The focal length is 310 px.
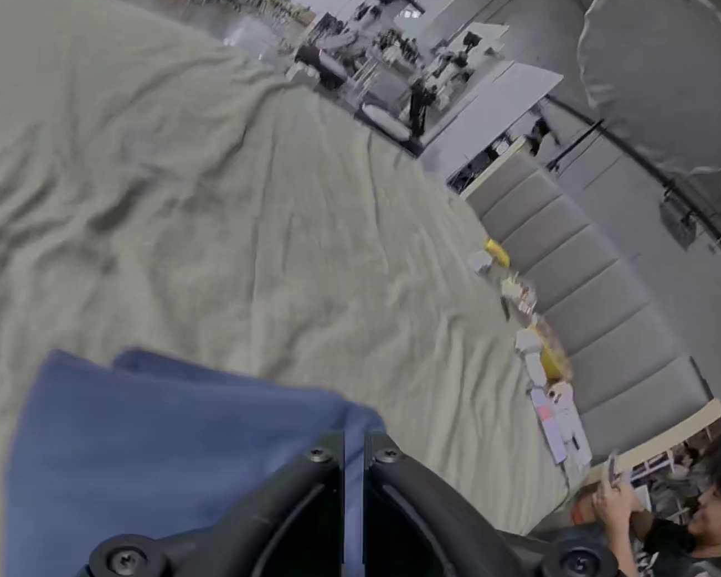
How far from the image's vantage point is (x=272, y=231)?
0.317m

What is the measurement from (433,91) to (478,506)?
2951mm

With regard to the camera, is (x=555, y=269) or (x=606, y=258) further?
(x=555, y=269)

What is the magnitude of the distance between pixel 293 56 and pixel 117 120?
4511 millimetres

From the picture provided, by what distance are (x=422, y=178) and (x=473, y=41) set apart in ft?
7.763

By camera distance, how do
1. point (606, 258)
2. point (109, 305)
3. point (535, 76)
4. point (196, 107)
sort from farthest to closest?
1. point (535, 76)
2. point (606, 258)
3. point (196, 107)
4. point (109, 305)

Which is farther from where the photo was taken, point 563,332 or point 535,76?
point 535,76

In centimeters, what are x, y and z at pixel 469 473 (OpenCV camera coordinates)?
(11.9, 20.0, 29.2)

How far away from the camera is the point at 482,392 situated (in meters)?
0.416

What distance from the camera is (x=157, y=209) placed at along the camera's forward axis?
0.229 m

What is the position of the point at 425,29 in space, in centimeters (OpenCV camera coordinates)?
(113.8, -452.6, 421.7)

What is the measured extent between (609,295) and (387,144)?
840 mm

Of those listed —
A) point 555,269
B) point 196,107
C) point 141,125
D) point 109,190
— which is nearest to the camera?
point 109,190

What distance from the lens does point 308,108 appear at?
0.693 meters

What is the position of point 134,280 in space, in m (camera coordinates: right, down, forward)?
(-0.156, -0.006, 0.182)

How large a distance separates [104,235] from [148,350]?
9.9 cm

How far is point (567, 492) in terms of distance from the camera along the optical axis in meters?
0.429

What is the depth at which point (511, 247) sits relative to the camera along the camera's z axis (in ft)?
3.343

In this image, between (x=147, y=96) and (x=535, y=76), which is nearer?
(x=147, y=96)

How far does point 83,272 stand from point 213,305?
0.100 meters

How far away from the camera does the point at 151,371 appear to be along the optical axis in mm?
158

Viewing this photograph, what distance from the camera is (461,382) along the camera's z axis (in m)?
0.389

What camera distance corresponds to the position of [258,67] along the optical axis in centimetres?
69.2
